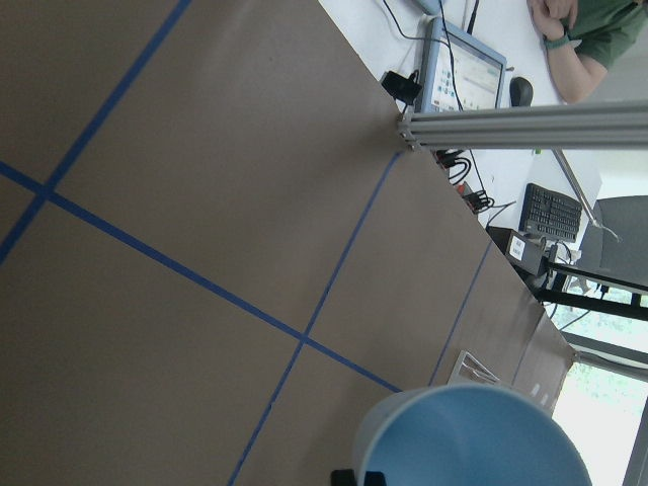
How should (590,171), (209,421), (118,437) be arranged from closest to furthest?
1. (118,437)
2. (209,421)
3. (590,171)

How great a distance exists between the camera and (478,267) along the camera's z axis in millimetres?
1040

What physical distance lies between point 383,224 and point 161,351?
409mm

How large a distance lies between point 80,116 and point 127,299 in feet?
0.633

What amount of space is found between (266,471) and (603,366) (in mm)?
1250

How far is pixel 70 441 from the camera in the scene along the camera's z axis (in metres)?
0.493

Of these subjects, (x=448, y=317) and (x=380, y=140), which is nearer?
(x=380, y=140)

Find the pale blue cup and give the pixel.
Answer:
[473, 437]

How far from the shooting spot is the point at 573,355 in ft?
5.151

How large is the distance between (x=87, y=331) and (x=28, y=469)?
14.6 cm

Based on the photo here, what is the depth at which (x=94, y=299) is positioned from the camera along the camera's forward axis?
1.606 ft

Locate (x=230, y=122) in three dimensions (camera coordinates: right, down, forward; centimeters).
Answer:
(-11.3, -14.9, 56.6)

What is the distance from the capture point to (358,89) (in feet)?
2.312

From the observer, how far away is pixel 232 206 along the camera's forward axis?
23.05 inches

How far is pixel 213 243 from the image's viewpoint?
0.576 meters

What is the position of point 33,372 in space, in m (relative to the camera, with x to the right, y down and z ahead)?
(-0.284, 0.124, 0.459)

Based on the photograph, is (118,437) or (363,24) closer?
(118,437)

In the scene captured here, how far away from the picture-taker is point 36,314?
45.4 cm
